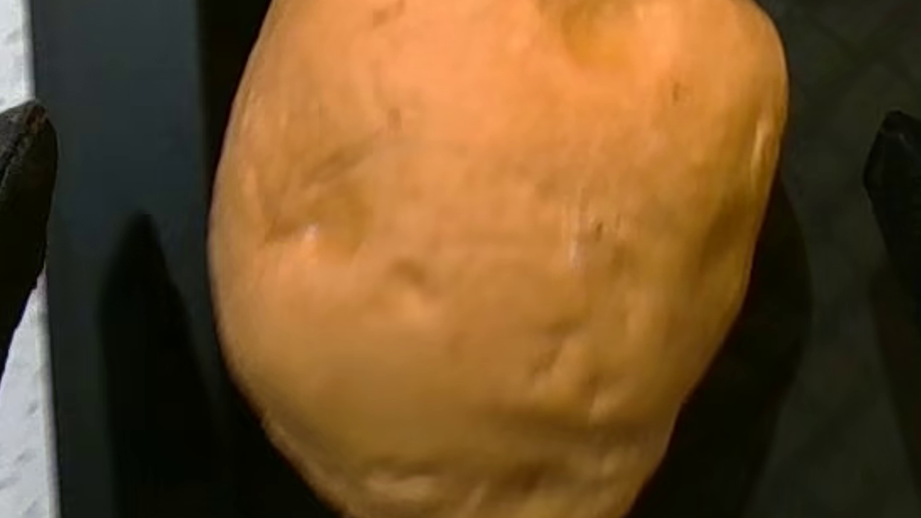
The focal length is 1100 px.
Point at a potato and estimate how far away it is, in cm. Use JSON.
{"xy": [496, 171], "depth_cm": 10.9}
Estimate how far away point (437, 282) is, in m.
0.110
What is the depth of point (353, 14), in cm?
11.5
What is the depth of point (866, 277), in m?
0.156
